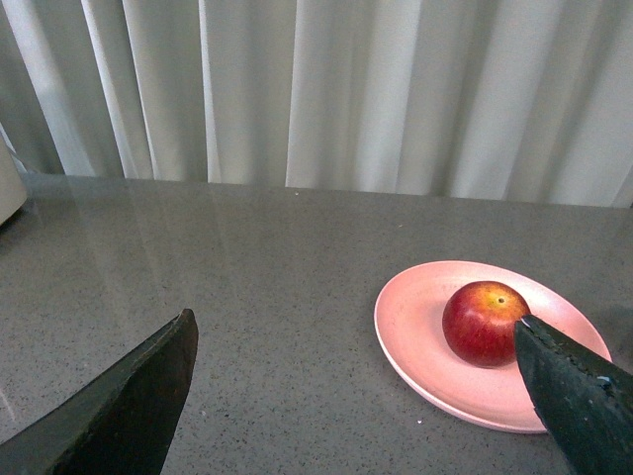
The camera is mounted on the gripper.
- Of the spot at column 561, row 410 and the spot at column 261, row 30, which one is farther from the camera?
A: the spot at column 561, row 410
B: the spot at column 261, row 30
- B
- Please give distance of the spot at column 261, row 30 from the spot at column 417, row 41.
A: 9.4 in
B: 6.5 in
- A
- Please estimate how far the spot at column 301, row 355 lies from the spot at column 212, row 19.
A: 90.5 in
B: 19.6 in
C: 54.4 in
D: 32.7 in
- B
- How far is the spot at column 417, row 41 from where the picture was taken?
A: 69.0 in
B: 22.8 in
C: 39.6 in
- B
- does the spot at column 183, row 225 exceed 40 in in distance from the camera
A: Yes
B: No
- B
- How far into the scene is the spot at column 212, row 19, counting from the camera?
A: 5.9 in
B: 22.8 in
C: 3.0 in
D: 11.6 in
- B
